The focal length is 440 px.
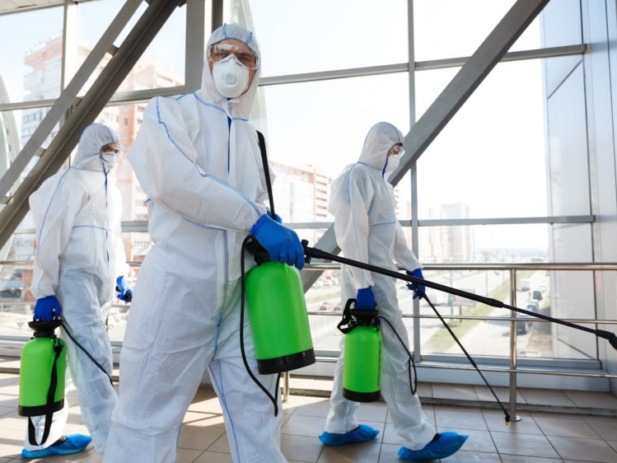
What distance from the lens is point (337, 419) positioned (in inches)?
78.6

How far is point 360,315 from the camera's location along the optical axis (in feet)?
6.01

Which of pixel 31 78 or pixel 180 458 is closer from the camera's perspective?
pixel 180 458

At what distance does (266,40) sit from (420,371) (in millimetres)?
2709

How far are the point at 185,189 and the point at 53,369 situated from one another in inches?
51.9

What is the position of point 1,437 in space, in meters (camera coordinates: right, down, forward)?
(-1.47, 0.98, 2.12)

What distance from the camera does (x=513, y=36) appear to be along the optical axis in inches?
102

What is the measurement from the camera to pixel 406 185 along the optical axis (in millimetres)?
3095

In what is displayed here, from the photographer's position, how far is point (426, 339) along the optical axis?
3.06m

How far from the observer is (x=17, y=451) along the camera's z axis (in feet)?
6.49

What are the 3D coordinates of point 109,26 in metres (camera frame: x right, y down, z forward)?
(-1.34, -1.38, 2.98)

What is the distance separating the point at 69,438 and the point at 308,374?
1542mm

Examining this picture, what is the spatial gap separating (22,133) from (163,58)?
67.7 inches

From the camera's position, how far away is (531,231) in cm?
290

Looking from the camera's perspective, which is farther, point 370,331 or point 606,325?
point 606,325

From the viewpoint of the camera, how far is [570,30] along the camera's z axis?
290cm

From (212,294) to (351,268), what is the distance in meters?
0.95

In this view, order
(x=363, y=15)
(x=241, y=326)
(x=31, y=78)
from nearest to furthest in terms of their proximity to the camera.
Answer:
(x=241, y=326) → (x=363, y=15) → (x=31, y=78)

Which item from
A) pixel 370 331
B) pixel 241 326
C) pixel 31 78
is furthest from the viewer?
pixel 31 78

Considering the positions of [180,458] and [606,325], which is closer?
[180,458]

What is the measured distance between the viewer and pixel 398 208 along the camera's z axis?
10.2 feet

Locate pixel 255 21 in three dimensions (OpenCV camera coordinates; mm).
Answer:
(-417, -1661, 3469)

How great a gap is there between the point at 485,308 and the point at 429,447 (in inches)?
59.2
